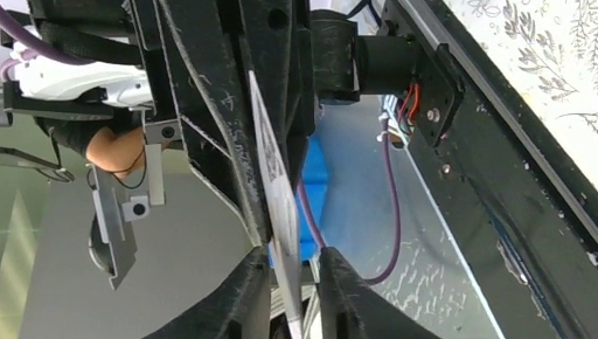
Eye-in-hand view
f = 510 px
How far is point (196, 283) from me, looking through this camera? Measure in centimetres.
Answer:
242.0
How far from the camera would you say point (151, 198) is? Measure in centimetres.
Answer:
96.6
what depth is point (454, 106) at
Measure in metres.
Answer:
0.478
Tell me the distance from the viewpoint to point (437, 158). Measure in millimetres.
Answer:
514
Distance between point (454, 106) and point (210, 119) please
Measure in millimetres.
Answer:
332
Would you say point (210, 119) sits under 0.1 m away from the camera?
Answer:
no
